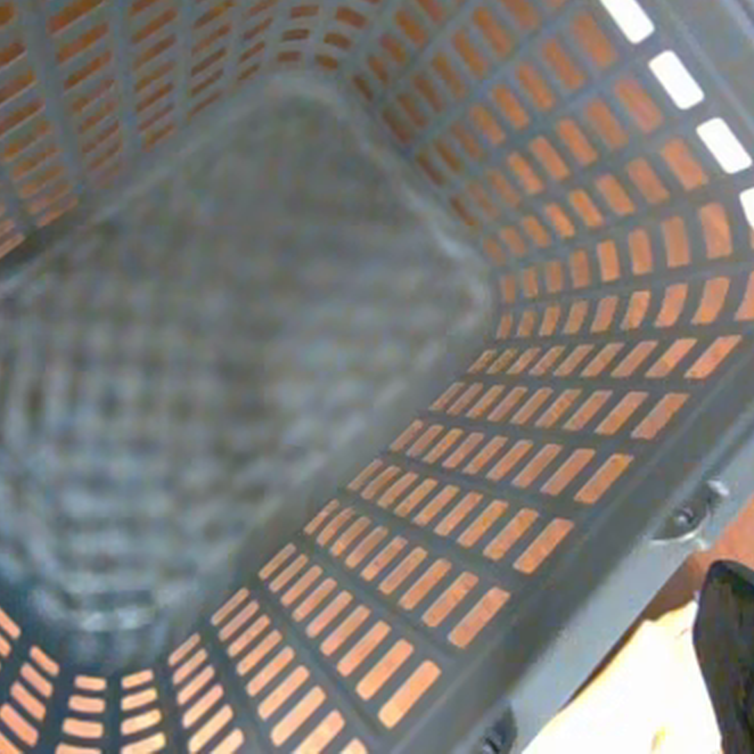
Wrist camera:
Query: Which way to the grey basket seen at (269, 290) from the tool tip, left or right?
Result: left
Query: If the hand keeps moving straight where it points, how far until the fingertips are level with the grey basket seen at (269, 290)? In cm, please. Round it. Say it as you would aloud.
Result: thirty-seven centimetres
